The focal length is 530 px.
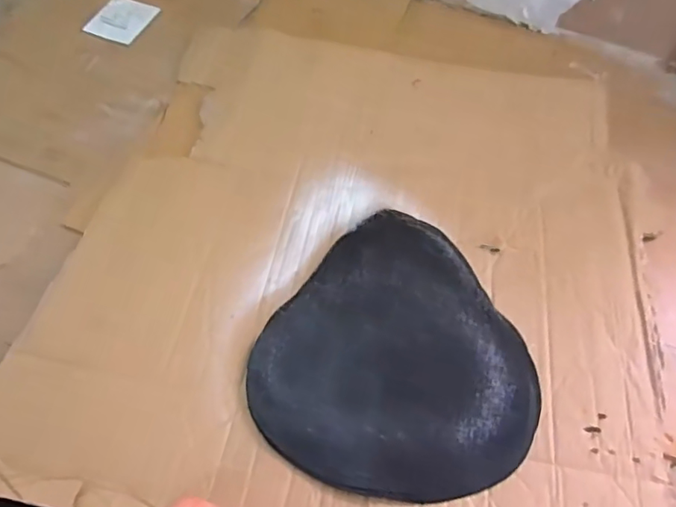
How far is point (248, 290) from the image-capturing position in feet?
2.400

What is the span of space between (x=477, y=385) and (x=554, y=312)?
17.2 cm

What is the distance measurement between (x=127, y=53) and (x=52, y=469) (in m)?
0.758

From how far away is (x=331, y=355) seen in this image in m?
0.674

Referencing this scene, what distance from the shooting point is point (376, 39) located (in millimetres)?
1105

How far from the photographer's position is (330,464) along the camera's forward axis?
616 mm

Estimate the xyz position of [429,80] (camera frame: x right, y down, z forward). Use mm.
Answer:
(170, -322, 994)

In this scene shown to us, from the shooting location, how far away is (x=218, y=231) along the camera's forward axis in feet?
2.588

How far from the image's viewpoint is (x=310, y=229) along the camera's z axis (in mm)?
805

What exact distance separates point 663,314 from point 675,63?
663 millimetres

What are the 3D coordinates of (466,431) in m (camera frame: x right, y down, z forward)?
(0.154, 0.214, 0.640)

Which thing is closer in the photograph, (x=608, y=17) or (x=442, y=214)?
(x=442, y=214)

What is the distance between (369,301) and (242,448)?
245 millimetres

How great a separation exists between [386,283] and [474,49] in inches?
24.99

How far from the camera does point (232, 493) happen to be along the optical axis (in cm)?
59.5

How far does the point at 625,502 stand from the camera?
1.987 feet

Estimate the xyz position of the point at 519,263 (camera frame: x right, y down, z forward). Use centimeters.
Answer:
(27.0, 1.6, 79.3)

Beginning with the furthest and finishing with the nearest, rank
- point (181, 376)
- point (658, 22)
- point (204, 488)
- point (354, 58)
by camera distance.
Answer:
point (658, 22) → point (354, 58) → point (181, 376) → point (204, 488)

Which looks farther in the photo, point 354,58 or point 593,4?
point 593,4

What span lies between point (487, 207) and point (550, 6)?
23.12 inches

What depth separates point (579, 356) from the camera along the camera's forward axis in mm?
710

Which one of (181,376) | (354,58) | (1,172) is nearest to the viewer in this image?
(181,376)

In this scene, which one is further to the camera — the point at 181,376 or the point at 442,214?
the point at 442,214
